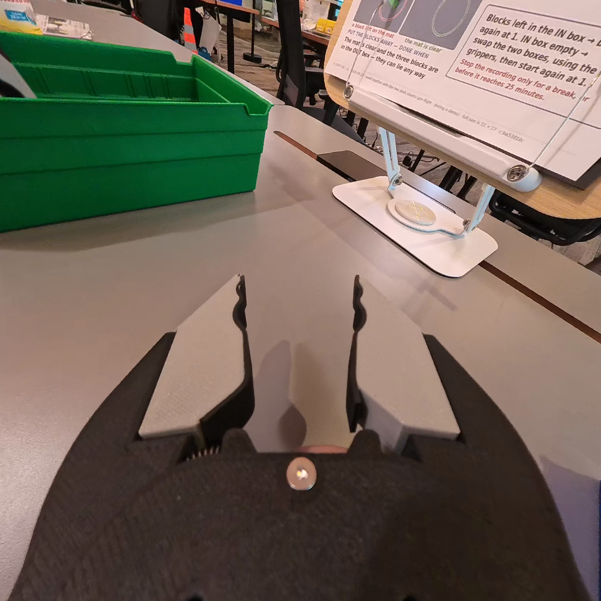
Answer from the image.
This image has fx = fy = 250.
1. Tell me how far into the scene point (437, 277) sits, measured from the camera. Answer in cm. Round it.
30 cm.
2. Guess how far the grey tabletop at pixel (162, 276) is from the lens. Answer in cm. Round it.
23 cm.
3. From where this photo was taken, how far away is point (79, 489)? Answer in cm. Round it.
5 cm.
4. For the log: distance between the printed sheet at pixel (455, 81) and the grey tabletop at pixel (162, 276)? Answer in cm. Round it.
31 cm.
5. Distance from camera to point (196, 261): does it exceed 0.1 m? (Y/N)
Y.
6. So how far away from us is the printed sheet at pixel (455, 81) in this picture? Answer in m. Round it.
0.22 m.
